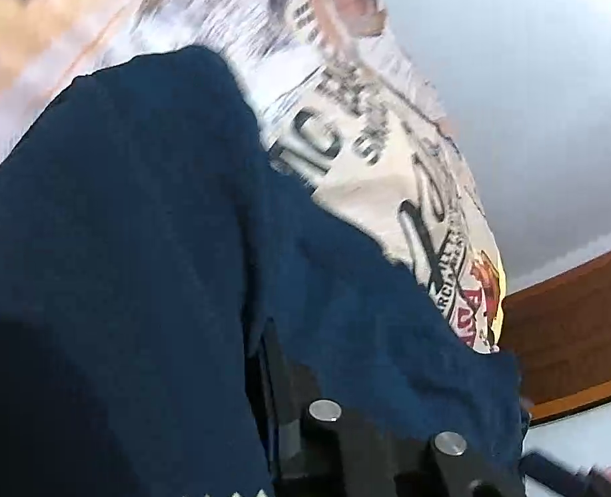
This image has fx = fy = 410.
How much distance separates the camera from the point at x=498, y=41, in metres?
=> Close to 1.252 metres.
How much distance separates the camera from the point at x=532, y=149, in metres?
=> Close to 1.584 metres.
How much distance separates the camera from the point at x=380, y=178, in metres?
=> Close to 0.314 metres.
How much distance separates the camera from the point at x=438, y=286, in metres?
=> Close to 0.356 metres.
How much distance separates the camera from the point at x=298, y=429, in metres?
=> Close to 0.081 metres.
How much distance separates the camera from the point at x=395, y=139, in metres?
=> Close to 0.344 metres.
